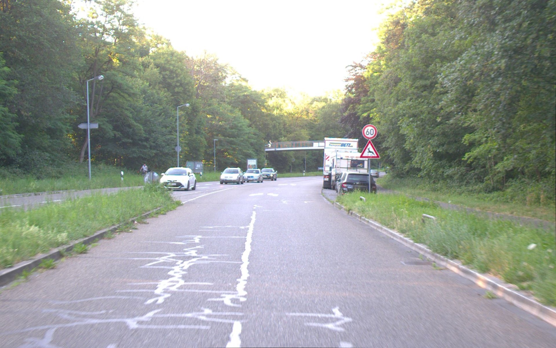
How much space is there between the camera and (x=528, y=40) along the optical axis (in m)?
18.3

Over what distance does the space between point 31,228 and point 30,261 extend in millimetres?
3451

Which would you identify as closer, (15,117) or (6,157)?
(15,117)

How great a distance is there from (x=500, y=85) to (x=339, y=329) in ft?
32.8

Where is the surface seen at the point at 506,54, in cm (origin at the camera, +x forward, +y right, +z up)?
(1756, 408, 204)

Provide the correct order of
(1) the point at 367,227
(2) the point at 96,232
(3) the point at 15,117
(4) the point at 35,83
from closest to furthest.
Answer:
1. (2) the point at 96,232
2. (1) the point at 367,227
3. (3) the point at 15,117
4. (4) the point at 35,83

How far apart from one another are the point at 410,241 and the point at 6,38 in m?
56.2

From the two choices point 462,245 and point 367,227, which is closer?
point 462,245

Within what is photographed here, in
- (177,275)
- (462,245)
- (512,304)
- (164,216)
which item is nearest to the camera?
(512,304)

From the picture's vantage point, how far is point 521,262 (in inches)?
494

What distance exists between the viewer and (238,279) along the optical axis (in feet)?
45.1

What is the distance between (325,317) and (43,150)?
6466 centimetres

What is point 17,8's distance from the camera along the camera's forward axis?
231 ft

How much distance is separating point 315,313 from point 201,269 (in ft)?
15.4

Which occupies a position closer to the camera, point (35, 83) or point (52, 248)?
point (52, 248)

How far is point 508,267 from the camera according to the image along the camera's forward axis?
12.5 m

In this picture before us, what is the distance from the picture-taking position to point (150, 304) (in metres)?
11.1

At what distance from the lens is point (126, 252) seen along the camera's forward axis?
1778 cm

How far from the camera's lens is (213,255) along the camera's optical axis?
17.3m

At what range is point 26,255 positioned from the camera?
14.5 m

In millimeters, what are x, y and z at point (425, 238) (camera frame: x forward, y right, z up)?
(18522, 2793, -1256)

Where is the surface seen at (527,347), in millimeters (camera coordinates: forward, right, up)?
(8567, 2173, -1517)

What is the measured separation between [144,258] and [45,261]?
2178mm
